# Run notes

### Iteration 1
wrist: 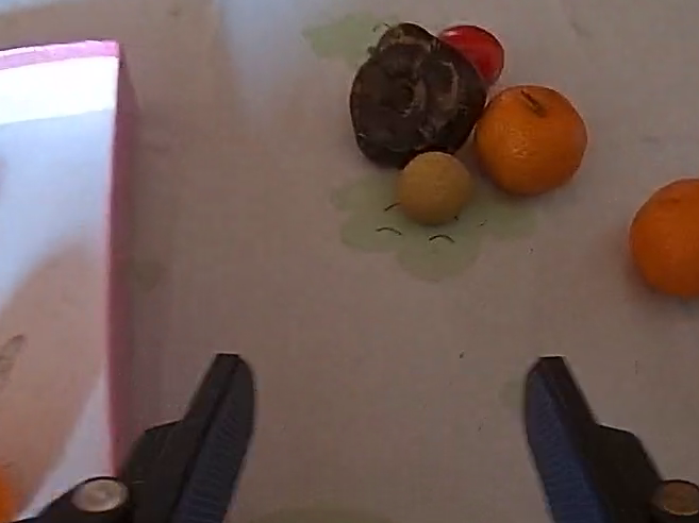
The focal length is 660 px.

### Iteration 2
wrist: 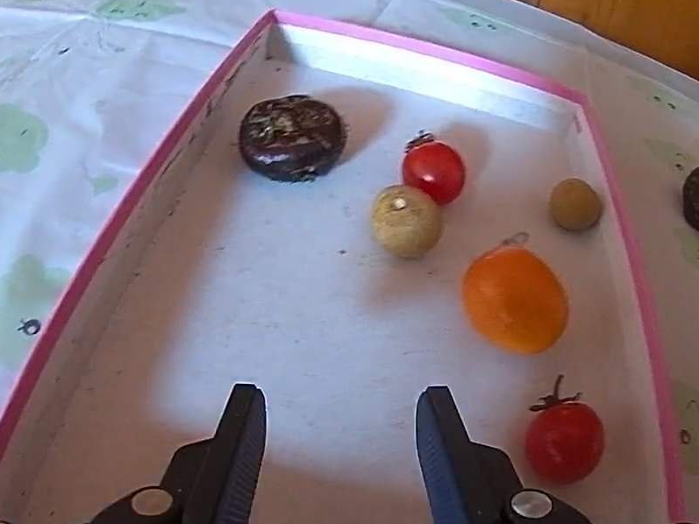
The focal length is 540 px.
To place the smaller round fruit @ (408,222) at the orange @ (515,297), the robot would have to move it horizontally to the right in the image.
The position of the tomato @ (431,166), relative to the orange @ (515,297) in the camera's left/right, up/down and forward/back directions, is 2cm left, 5cm up and 5cm forward.
